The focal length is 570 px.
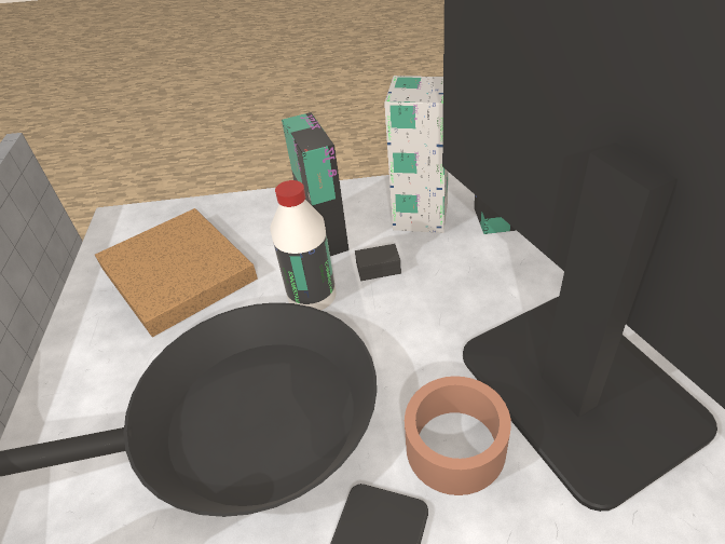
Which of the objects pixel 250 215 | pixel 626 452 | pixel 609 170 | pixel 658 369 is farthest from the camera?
pixel 250 215

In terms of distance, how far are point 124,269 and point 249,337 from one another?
207 mm

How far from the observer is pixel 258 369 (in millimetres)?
631

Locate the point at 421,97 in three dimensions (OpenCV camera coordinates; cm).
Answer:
(6.9, -20.4, 66.1)

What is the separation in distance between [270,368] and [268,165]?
192.2cm

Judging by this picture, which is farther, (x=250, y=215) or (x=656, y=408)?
(x=250, y=215)

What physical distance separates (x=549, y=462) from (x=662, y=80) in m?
0.34

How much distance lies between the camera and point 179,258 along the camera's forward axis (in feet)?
2.44

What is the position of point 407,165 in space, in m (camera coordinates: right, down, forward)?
(0.056, -0.134, 0.713)

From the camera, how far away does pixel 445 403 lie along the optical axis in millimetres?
559

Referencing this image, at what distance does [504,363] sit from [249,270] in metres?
0.33

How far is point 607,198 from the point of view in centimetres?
39.6

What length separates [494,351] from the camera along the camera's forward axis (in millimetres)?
611

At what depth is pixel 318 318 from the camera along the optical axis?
24.85 inches

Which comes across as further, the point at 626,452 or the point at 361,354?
the point at 361,354

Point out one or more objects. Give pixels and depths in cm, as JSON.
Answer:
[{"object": "pan", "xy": [224, 415], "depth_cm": 59.3}, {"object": "box", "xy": [416, 153], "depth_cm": 69.9}, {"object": "bottle", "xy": [302, 248], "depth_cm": 62.2}]

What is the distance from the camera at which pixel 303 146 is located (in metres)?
0.66

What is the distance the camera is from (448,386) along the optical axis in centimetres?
54.1
